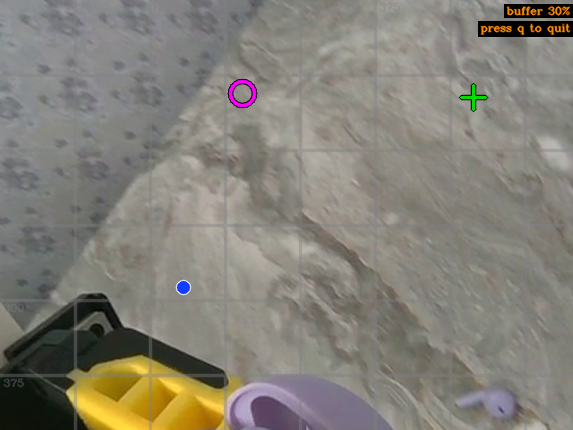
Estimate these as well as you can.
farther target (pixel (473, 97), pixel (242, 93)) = pixel (242, 93)
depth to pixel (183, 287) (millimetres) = 531
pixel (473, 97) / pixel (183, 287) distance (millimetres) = 295
